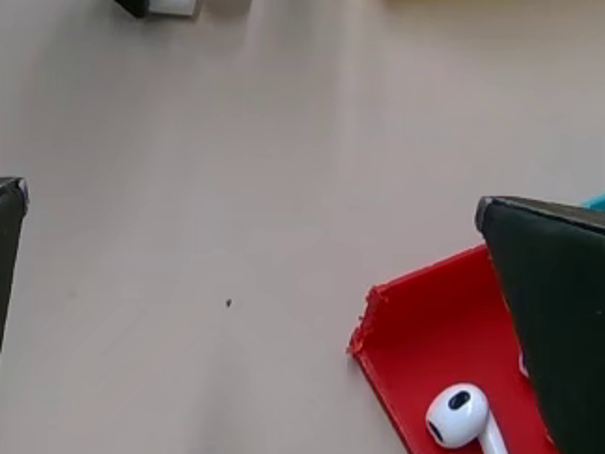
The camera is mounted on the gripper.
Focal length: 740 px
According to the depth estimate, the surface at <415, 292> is 21.5 cm from the camera.
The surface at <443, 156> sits 27.4 cm from the camera.
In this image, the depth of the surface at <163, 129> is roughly 27.2 cm.
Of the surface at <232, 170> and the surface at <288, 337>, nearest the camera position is the surface at <288, 337>.
